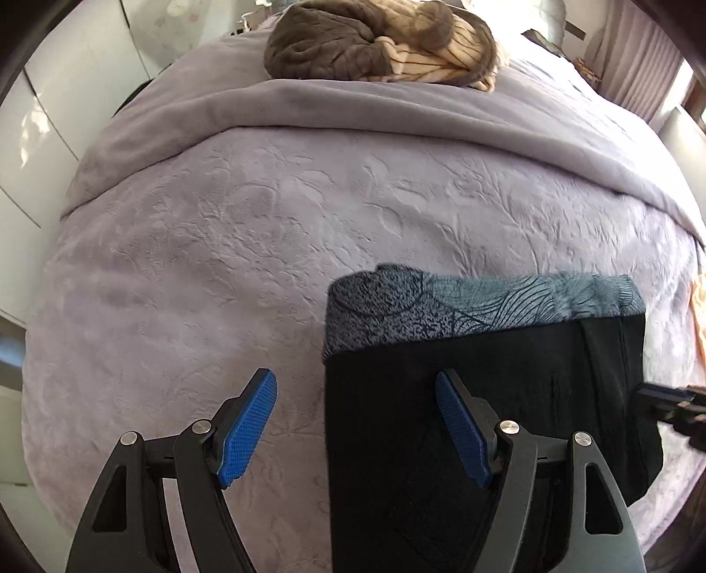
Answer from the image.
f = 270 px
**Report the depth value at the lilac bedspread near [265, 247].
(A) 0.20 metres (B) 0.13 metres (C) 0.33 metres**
(A) 0.20 metres

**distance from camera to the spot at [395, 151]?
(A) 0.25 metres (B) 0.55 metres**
(A) 0.25 metres

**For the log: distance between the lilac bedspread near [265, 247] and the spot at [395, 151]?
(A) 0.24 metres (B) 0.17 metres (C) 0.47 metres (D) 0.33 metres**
(B) 0.17 metres

